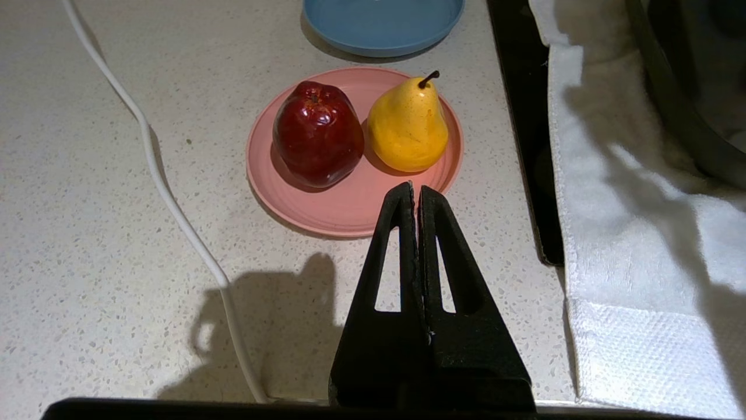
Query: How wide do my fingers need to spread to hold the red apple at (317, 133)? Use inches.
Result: 2.7 inches
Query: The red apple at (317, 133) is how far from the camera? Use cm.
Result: 28.2 centimeters
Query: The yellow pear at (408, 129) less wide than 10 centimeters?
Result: yes
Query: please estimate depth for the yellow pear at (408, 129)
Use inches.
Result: 12.4 inches
